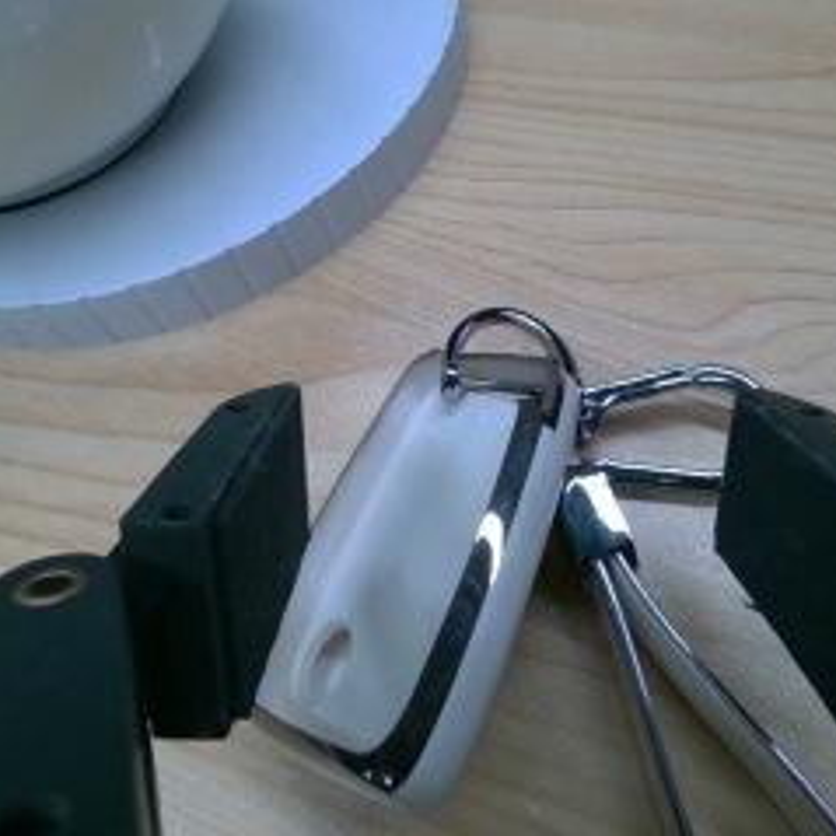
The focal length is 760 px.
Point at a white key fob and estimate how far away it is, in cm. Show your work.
Pixel: (400, 620)
Endpoints: (349, 770), (492, 353)
Apparent size = sqrt((492 - 349)^2 + (770 - 353)^2) = 441 px
True size: about 6.5 cm
Depth = focal length * true size / apparent size = 760 * 6.5 / 441 = 11.2 cm
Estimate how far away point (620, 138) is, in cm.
17.0
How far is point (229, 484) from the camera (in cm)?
7.3
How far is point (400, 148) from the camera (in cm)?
16.4
